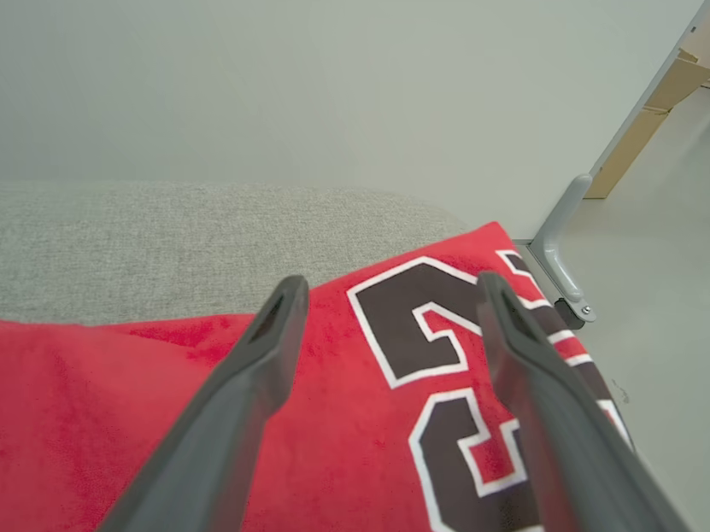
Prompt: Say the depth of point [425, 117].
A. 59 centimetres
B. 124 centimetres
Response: A. 59 centimetres

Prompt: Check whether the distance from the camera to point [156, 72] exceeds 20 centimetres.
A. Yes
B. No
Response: A. Yes

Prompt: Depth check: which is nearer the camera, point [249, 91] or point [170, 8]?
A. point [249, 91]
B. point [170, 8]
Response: B. point [170, 8]

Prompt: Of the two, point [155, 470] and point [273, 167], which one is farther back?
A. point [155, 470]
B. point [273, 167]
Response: B. point [273, 167]

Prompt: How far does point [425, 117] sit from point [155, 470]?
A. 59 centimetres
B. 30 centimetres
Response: A. 59 centimetres

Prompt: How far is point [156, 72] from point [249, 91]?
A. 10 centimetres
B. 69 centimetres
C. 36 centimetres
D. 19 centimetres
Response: A. 10 centimetres

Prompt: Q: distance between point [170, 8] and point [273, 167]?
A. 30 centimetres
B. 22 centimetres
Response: B. 22 centimetres

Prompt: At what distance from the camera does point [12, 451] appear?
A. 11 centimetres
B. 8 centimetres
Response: A. 11 centimetres

